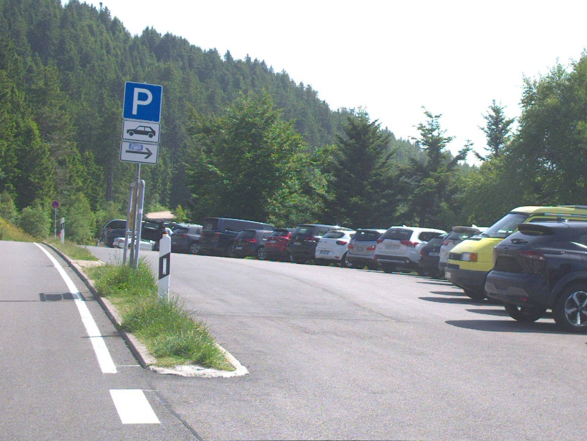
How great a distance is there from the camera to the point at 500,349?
15109mm

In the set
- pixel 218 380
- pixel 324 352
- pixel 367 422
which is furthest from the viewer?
pixel 324 352

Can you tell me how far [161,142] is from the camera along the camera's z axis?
781 inches

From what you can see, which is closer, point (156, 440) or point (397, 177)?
point (156, 440)

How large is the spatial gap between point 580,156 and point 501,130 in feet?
58.3

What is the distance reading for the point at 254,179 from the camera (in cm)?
6983

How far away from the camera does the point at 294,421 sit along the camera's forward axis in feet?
29.7

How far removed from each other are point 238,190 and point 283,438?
62.5 m

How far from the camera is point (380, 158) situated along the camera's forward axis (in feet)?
210

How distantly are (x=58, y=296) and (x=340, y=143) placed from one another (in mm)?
53899

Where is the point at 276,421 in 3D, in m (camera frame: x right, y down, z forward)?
(-0.12, 1.43, 9.01)

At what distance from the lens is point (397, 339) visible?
51.7 ft

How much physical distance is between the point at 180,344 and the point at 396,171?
53114 mm

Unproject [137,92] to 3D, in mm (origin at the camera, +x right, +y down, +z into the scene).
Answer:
(-2456, -1996, 19859)

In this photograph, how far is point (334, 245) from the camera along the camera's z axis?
50.4 meters

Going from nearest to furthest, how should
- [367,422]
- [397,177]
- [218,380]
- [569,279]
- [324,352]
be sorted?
1. [367,422]
2. [218,380]
3. [324,352]
4. [569,279]
5. [397,177]

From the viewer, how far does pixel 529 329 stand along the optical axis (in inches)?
722

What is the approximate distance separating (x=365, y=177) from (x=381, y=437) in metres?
56.5

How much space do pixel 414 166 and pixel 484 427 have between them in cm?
5663

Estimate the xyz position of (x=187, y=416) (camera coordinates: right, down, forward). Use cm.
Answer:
(-77, 141, 913)

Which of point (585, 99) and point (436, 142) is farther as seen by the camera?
point (436, 142)

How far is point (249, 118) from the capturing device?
71464mm

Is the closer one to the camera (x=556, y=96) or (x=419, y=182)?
(x=556, y=96)
